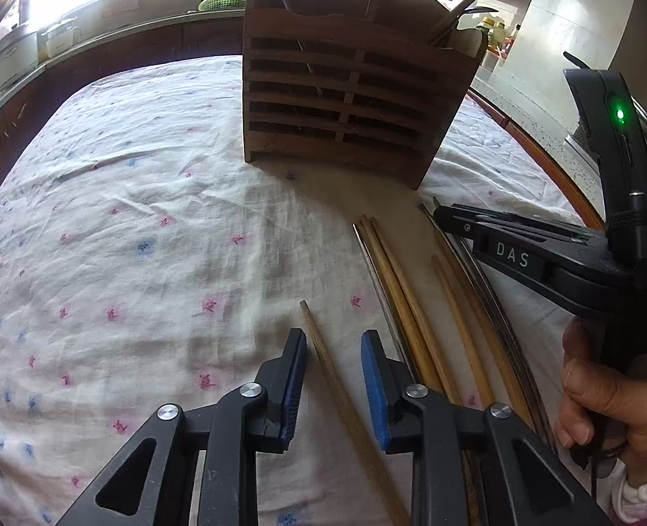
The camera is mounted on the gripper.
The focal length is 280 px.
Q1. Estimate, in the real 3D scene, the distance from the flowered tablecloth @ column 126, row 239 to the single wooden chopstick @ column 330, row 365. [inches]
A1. 6.0 inches

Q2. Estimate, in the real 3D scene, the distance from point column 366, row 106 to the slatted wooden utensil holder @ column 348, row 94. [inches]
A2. 0.6 inches

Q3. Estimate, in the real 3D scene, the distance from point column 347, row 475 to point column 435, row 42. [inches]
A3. 11.7 inches

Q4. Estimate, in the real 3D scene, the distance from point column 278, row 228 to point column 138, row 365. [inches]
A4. 4.7 inches

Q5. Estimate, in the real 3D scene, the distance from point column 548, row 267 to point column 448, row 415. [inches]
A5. 3.8 inches

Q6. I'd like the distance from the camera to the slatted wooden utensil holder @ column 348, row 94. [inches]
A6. 6.6 inches

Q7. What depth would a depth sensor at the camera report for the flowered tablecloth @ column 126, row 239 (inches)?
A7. 6.0 inches

